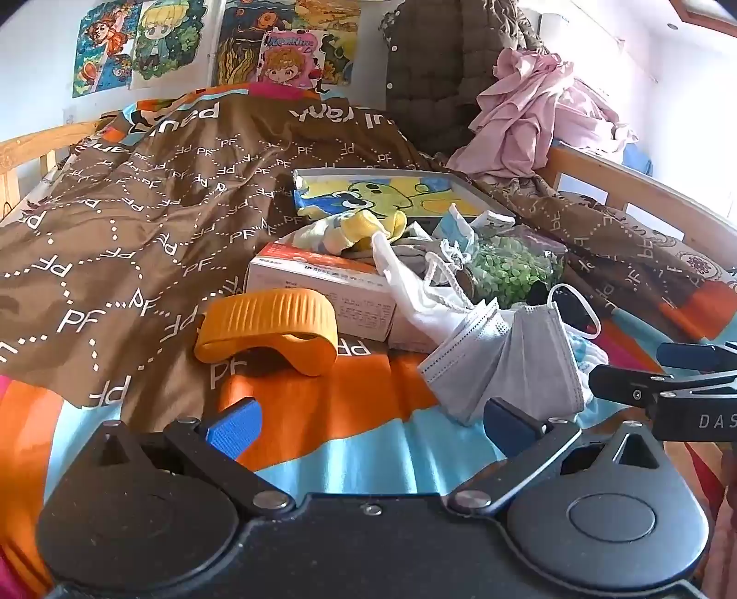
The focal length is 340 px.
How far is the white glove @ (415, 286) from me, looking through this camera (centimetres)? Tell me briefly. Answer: The white glove @ (415, 286) sits about 29.0 cm away.
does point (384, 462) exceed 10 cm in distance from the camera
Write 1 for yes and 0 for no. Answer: 1
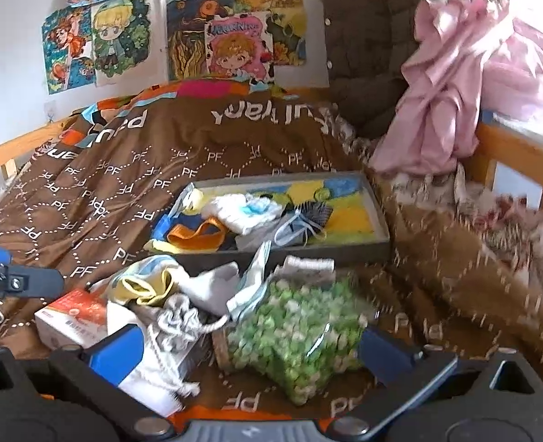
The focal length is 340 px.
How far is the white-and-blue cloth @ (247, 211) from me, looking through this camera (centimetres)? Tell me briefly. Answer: The white-and-blue cloth @ (247, 211) sits about 56.3 cm away.
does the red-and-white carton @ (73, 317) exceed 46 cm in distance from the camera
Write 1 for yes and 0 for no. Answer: 0
